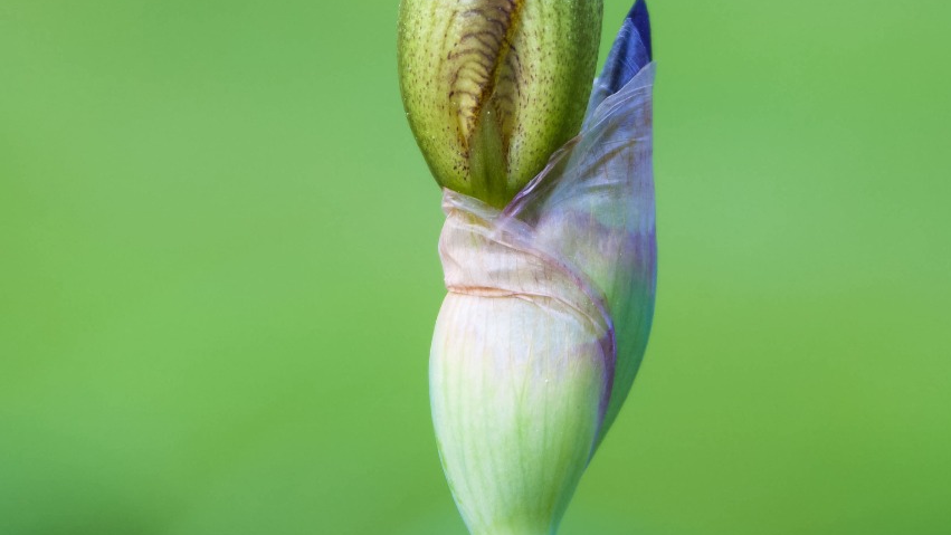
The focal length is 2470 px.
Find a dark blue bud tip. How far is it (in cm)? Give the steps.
Location: (626, 53)
Endpoints: (590, 108), (646, 5)
Span in the image = √((646 − 590)² + (108 − 5)²) = 117 px
Real span ≈ 1.2 cm
Distance from the camera = focal length × real span / span in the image = 2470 × 1.2 / 117 = 25.3 cm
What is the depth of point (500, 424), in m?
0.239
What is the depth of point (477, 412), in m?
0.240
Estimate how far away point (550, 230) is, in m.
0.238
